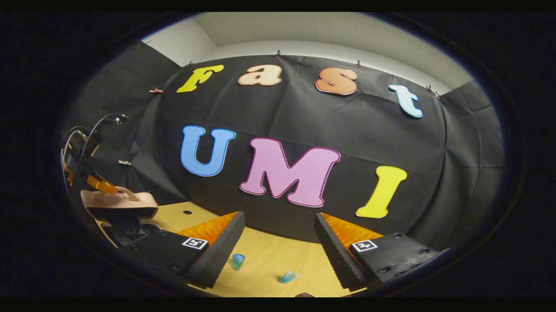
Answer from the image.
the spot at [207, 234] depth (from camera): 8.8 cm
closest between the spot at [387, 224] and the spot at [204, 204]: The spot at [387, 224]
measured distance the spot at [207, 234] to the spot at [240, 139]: 66.1 cm
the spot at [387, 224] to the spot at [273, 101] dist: 90.5 cm
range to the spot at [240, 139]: 71.5 cm
